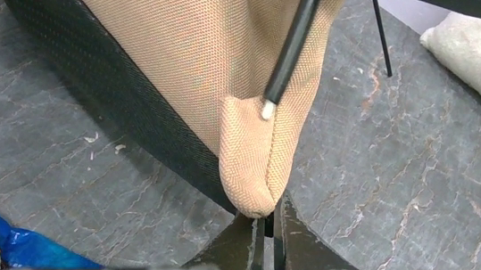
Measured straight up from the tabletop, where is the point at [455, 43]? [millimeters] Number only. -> 44
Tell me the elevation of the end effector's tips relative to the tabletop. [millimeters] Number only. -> 150
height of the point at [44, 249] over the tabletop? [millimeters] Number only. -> 20
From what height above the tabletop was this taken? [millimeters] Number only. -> 271
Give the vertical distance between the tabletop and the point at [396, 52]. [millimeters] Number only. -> 0
